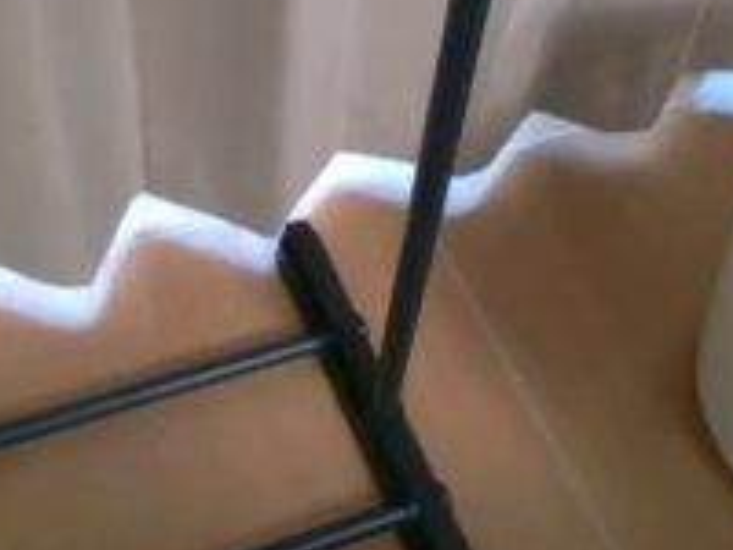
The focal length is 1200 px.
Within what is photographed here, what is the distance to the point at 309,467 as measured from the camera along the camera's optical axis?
3.164ft

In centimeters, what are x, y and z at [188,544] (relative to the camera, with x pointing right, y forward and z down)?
(-13.5, 91.7, 19.7)

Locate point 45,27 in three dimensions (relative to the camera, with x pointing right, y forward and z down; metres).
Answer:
(-0.213, 0.770, -0.164)

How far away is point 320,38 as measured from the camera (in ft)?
3.10

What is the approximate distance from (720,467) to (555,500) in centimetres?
14.4

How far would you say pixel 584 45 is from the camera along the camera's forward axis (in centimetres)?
109.7

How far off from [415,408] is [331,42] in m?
0.31

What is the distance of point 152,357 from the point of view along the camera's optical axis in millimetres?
1012

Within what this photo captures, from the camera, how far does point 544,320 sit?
1.08 metres

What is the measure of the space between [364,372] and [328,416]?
0.05 metres

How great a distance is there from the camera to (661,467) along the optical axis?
100.4 centimetres

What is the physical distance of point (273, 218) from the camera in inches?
41.54

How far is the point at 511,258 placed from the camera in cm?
111.8

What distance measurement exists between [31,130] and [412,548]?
1.368 feet

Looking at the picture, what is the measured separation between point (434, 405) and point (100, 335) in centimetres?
28.5

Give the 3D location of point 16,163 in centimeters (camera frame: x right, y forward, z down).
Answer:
(-26.0, 87.2, -8.4)

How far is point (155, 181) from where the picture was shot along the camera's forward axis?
1038 millimetres
